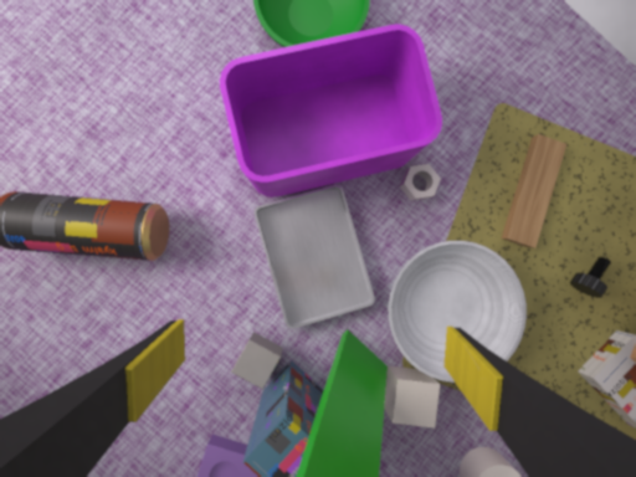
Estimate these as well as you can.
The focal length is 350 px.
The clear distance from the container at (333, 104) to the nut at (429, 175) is 0.5cm.
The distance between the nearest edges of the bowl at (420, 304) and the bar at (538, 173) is 3.3cm.
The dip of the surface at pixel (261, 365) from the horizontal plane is 0°.
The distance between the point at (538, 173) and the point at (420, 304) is 18.2cm.
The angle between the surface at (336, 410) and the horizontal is 66°.
